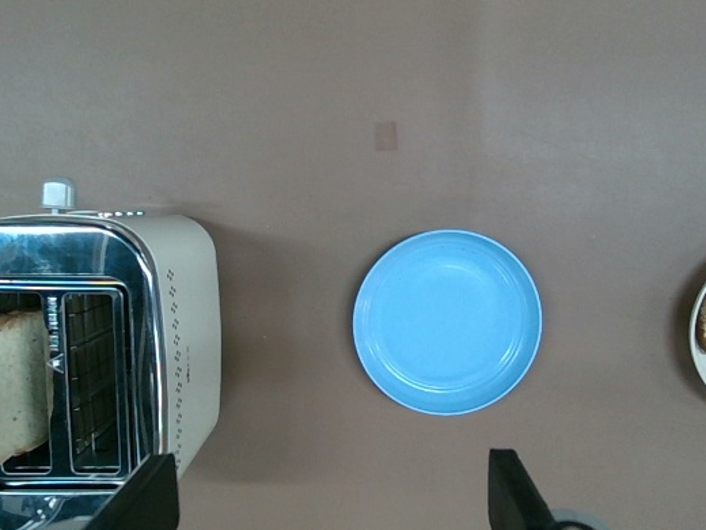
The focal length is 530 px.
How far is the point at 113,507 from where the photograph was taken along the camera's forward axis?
121mm

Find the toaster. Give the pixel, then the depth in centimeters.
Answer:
[181, 328], 43.6 centimeters

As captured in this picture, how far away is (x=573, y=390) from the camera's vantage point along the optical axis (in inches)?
22.77

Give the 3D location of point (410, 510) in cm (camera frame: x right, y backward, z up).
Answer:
(6.6, -59.7, -28.0)

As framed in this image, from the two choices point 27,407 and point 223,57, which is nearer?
point 27,407

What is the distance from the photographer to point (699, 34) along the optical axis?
0.533 m

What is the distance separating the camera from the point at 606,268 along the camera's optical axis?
0.562m

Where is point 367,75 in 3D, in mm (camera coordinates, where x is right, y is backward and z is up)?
(15, -543, 196)

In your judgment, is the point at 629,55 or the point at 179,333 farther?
the point at 629,55

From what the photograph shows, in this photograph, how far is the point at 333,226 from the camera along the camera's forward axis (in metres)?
0.562

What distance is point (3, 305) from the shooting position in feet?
1.308

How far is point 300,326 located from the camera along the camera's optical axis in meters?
0.574

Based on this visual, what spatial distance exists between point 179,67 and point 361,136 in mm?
200

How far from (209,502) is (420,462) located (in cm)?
24.3

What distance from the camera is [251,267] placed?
1.862 ft

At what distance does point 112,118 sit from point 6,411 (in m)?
0.309

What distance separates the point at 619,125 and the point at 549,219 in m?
0.123

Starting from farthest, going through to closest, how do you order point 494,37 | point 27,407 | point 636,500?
point 636,500 → point 494,37 → point 27,407
